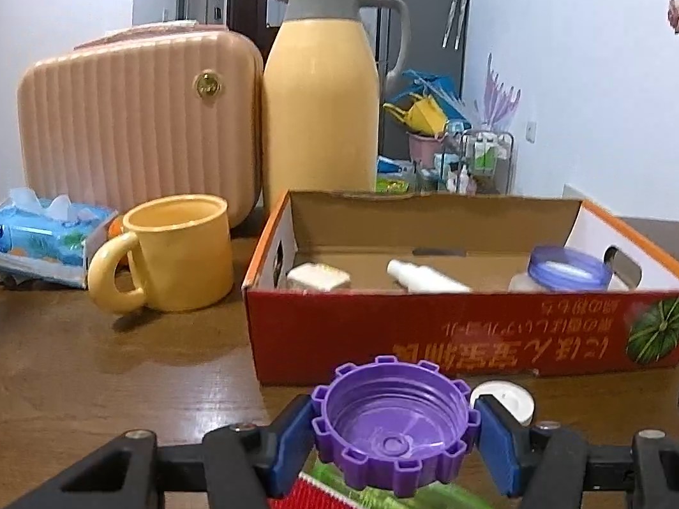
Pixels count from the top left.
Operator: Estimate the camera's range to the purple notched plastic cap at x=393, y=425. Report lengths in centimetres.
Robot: Depth: 15.2 centimetres.
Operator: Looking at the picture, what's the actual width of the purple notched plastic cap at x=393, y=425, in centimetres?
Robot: I'd say 4.8 centimetres.
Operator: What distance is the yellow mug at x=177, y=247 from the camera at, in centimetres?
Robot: It's about 35.2 centimetres away.
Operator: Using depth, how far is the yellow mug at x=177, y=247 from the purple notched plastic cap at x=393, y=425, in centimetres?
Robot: My estimate is 27.7 centimetres.
